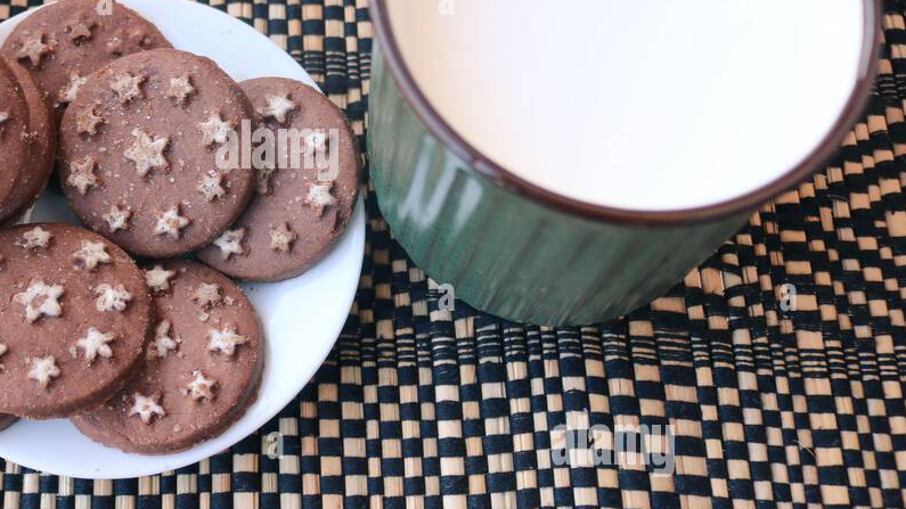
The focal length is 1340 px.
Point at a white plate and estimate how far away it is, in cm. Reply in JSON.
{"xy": [278, 304], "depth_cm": 31.4}
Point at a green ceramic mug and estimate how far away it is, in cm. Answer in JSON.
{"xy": [603, 42], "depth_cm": 26.3}
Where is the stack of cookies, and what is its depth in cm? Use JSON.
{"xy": [103, 278], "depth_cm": 29.8}
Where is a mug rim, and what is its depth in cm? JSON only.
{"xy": [553, 195], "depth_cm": 23.2}
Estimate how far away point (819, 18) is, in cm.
25.7
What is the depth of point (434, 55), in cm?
26.1
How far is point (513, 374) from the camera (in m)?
0.326
